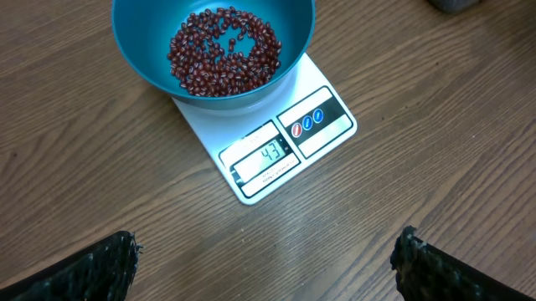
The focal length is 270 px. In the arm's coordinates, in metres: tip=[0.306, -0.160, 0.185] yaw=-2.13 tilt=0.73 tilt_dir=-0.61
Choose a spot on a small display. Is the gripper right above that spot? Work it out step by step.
Small display: pixel (269, 154)
Going straight down, the gripper lands at: (260, 234)
Gap right in the picture ≈ 0.008 m
Gap up in the picture ≈ 0.079 m
Picture right, in the arm's axes = (cos(yaw), sin(yaw)) = (cos(-2.13), sin(-2.13)) = (-0.531, -0.848)
Picture up, in the arm's axes = (-sin(yaw), cos(yaw)) = (0.848, -0.531)
Move = gap right × picture right + gap up × picture up = 0.008 × (-0.531, -0.848) + 0.079 × (0.848, -0.531) = (0.063, -0.049) m
Target = tip + move = (0.306, -0.160) + (0.063, -0.049) = (0.369, -0.209) m
Length of the move = √(0.063² + (-0.049)²) = 0.080 m
Lined up (within 0.02 m)? 0.080 ≥ 0.02, so no
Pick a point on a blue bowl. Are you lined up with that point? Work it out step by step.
Blue bowl: pixel (147, 20)
Going straight down, the gripper lands at: (260, 234)
Gap right in the picture ≈ -0.109 m
Gap up in the picture ≈ 0.193 m
Picture right, in the arm's axes = (cos(yaw), sin(yaw)) = (cos(-2.13), sin(-2.13)) = (-0.531, -0.848)
Picture up, in the arm's axes = (-sin(yaw), cos(yaw)) = (0.848, -0.531)
Move = gap right × picture right + gap up × picture up = -0.109 × (-0.531, -0.848) + 0.193 × (0.848, -0.531) = (0.222, -0.010) m
Target = tip + move = (0.306, -0.160) + (0.222, -0.010) = (0.528, -0.170) m
Length of the move = √(0.222² + (-0.010)²) = 0.222 m
Lined up (within 0.02 m)? 0.222 ≥ 0.02, so no
